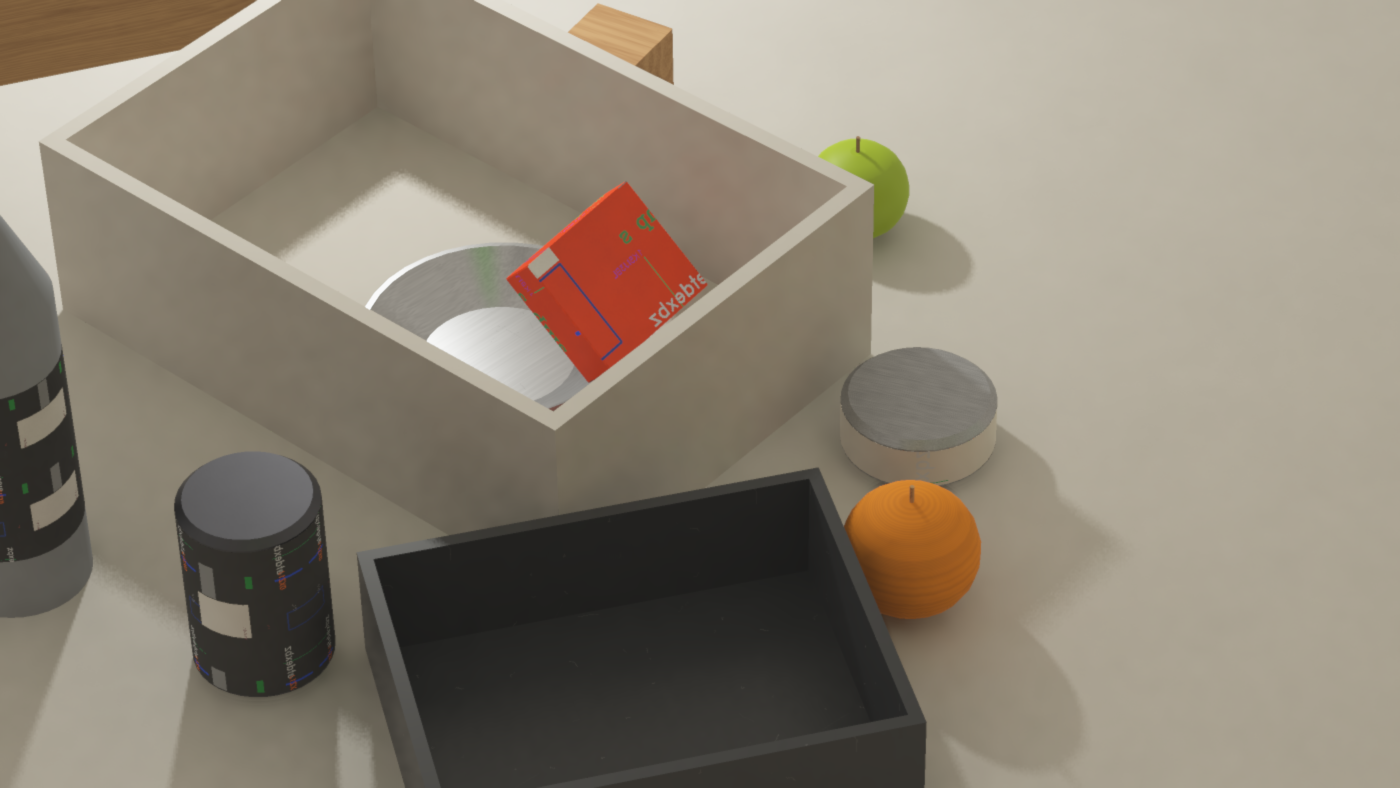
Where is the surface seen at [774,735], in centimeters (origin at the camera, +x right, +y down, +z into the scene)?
(3.8, 17.3, 213.0)

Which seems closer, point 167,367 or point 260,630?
point 260,630

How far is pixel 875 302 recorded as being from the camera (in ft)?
7.850

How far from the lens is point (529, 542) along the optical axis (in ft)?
7.077

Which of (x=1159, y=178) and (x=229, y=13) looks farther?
(x=229, y=13)

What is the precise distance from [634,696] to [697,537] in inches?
3.64

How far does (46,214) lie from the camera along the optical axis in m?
2.463

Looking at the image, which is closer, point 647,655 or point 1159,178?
point 647,655

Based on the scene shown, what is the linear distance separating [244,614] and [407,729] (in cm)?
12.1

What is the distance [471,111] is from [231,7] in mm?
1442

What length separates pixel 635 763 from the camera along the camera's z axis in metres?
2.116

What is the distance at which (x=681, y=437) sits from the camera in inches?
87.93

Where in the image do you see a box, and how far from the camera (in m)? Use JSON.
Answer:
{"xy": [607, 281], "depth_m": 2.294}

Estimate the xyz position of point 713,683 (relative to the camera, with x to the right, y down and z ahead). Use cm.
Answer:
(0.7, 14.8, 215.8)

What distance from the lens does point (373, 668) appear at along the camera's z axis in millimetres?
2161

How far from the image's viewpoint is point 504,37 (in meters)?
2.413

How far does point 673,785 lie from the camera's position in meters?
2.027

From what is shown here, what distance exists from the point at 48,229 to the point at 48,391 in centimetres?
34.2
